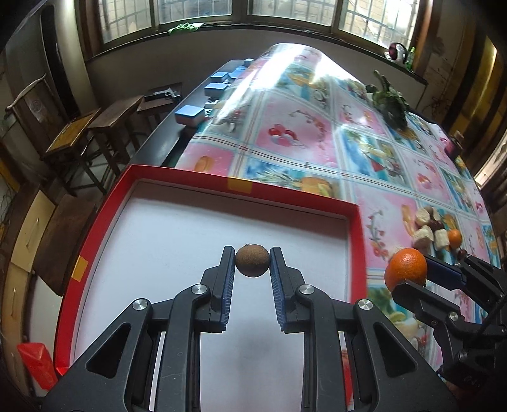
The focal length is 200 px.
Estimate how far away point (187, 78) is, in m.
1.108
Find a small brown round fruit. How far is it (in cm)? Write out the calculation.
Position in the image: (252, 258)
Edge pixels: (252, 244), (252, 277)
Apparent size = 277 − 244 = 33 px
True size ≈ 2.0 cm
Distance from the camera = focal length × true size / apparent size = 200 × 2.0 / 33 = 12.1 cm
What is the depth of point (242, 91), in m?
0.297
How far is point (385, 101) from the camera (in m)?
0.347
